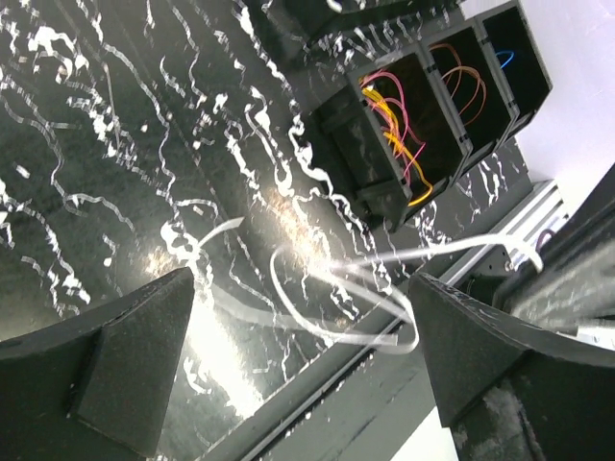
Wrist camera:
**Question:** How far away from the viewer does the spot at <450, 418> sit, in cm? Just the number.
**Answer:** 11.2

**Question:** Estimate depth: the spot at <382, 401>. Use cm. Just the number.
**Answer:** 44.3

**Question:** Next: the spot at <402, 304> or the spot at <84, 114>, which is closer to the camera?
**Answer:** spot at <84, 114>

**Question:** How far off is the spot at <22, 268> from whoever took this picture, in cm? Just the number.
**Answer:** 29.0

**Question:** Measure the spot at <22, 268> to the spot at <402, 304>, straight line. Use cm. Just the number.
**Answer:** 39.7

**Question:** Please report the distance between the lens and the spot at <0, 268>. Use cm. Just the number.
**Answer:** 28.4

